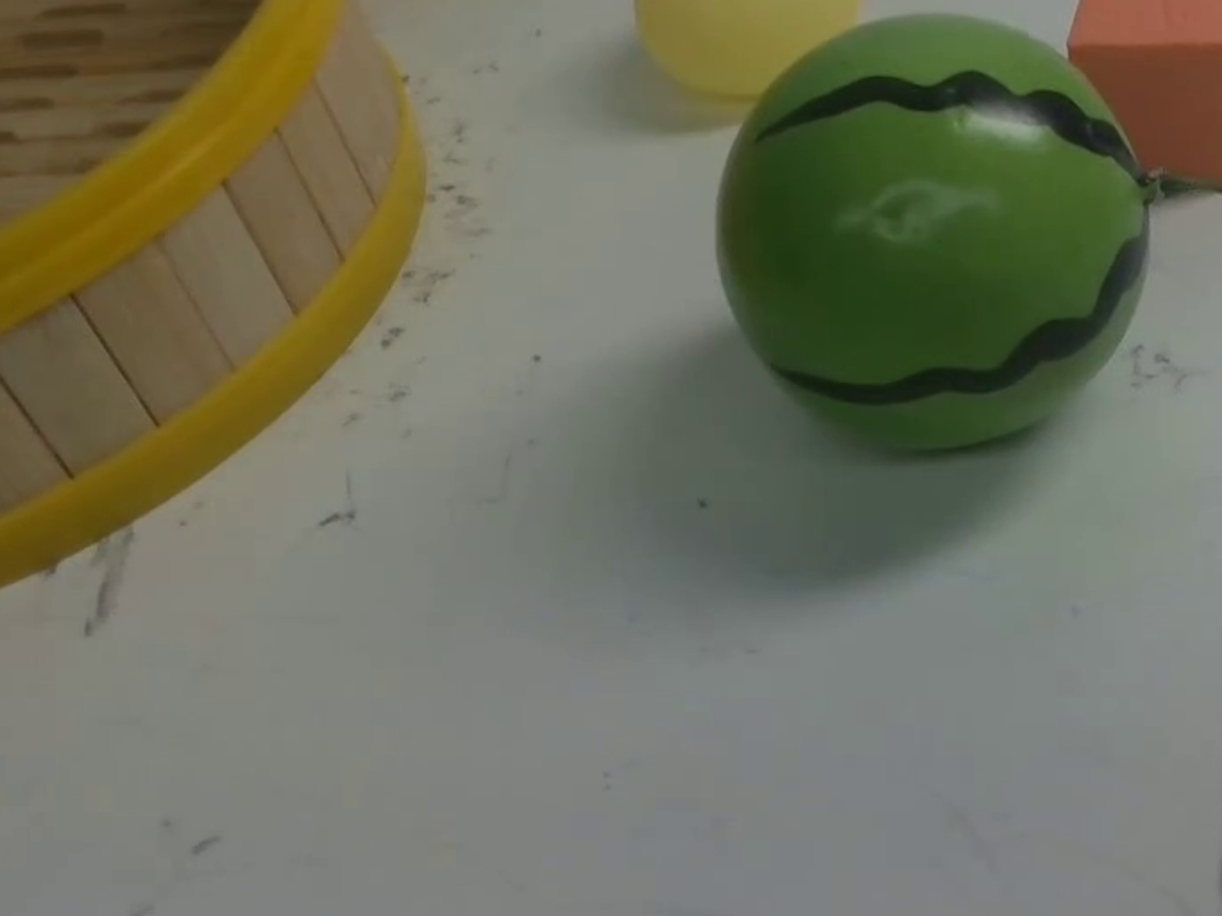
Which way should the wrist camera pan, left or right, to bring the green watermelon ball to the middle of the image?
right
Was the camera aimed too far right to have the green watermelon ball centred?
no
